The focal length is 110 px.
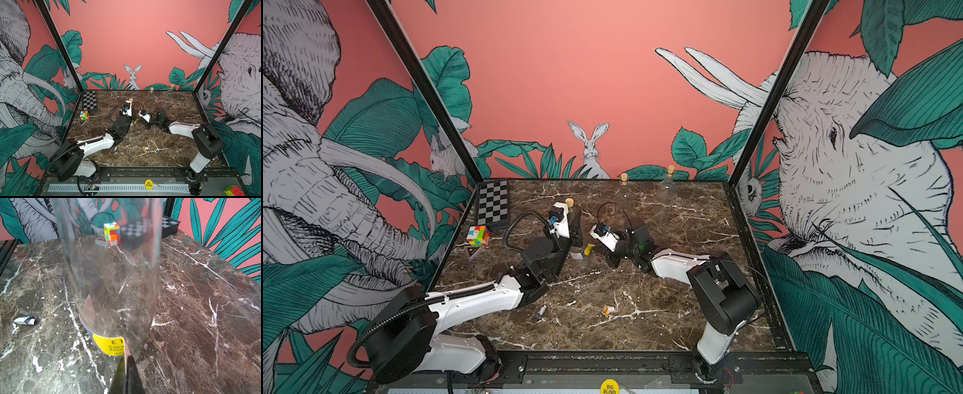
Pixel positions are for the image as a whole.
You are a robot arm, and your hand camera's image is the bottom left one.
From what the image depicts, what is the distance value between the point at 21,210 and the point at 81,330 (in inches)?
20.24

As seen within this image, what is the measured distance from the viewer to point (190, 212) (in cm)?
50.5

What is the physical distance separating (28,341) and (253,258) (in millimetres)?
621

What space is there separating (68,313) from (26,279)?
0.622 ft

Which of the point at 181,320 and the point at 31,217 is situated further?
the point at 31,217

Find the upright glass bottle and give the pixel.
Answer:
[111, 274]

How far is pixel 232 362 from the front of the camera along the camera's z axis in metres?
0.20

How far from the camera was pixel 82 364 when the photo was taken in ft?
0.61

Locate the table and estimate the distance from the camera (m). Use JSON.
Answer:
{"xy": [208, 317], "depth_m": 0.254}

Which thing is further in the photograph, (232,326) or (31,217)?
(31,217)

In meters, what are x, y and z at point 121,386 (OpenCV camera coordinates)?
(-0.005, 0.048, 0.061)

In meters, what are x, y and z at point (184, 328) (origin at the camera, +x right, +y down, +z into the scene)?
(0.112, 0.063, 0.235)

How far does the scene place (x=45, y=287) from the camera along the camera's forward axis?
0.29 m

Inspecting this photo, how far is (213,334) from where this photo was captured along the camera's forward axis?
22.9cm

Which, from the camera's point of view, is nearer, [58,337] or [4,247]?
[58,337]

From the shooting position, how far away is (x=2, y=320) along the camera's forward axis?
22.8 cm

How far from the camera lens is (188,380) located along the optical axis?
180 millimetres

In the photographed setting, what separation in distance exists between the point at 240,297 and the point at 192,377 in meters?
0.24

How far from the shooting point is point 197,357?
0.20 m
